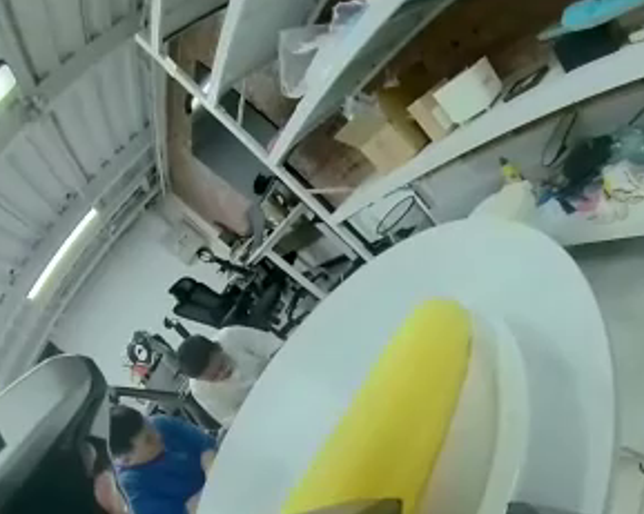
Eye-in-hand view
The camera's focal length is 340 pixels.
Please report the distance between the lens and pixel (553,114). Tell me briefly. The depth of pixel (553,114) is 1.12 meters.
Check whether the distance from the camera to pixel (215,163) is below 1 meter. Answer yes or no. No
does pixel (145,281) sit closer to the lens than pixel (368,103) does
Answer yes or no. No
